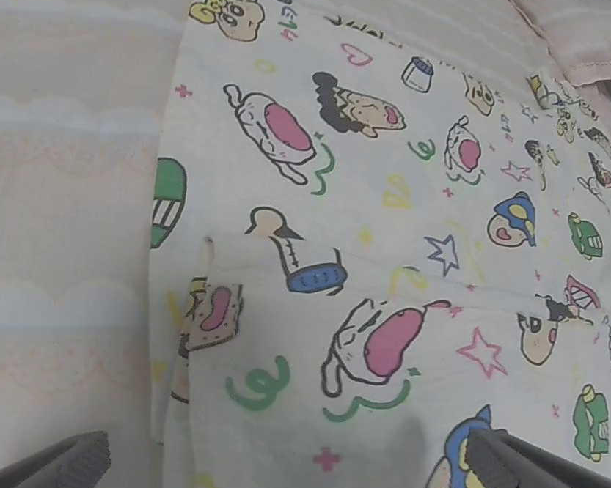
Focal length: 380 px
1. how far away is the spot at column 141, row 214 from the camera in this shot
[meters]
0.128 meters.
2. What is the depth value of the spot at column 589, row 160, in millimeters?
363 millimeters.
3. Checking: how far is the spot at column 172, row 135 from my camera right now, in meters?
0.147 meters.
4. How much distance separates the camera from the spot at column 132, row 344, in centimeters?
10.8 centimeters.
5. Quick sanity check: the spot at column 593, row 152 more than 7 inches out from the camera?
Yes.
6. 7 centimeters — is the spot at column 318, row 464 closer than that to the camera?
No.
